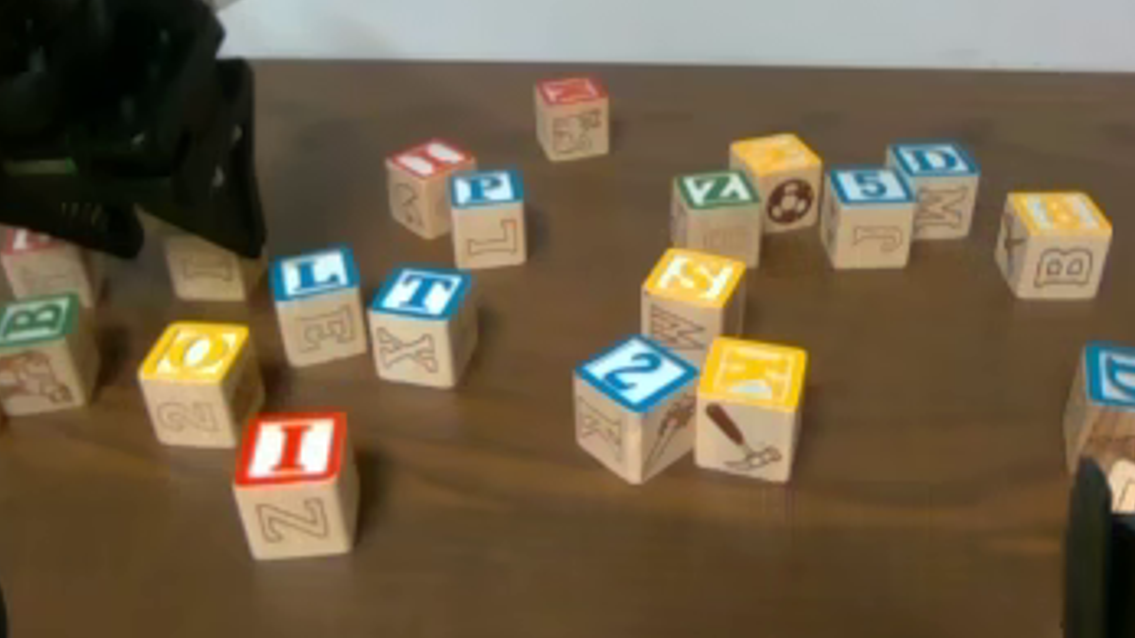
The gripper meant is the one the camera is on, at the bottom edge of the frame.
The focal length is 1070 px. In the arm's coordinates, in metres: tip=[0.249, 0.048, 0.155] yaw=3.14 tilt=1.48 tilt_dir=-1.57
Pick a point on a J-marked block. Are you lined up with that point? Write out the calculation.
J-marked block: at (636, 387)
Where the gripper would land if lowered vertically: below the picture
Gap right in the picture ≈ 0.023 m
Gap up in the picture ≈ 0.194 m
Picture right, in the arm's axes = (cos(yaw), sin(yaw)) = (cos(3.14), sin(3.14)) = (-1.000, 0.002)
Picture up, in the arm's axes = (-sin(yaw), cos(yaw)) = (-0.002, -1.000)
Move = gap right × picture right + gap up × picture up = 0.023 × (-1.000, 0.002) + 0.194 × (-0.002, -1.000) = (-0.023, -0.194) m
Target = tip + move = (0.249, 0.048) + (-0.023, -0.194) = (0.226, -0.146) m
Distance to move = √((-0.023)² + (-0.194)²) = 0.195 m
Lined up (within 0.02 m)? 0.195 ≥ 0.02, so no
